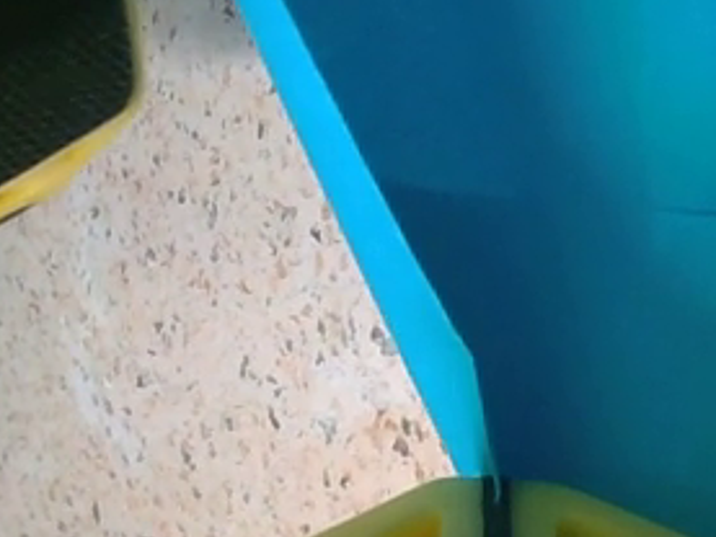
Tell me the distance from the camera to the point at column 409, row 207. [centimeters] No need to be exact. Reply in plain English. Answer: That's 12 cm.
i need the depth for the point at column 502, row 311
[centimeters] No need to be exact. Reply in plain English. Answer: I'd estimate 11 cm.
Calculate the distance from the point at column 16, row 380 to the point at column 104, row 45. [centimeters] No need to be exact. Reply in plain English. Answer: Close to 21 cm.
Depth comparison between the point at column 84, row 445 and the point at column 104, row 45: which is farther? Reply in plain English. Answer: The point at column 84, row 445, I'd say.
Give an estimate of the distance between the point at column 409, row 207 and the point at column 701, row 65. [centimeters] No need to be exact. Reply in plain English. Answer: approx 4 cm
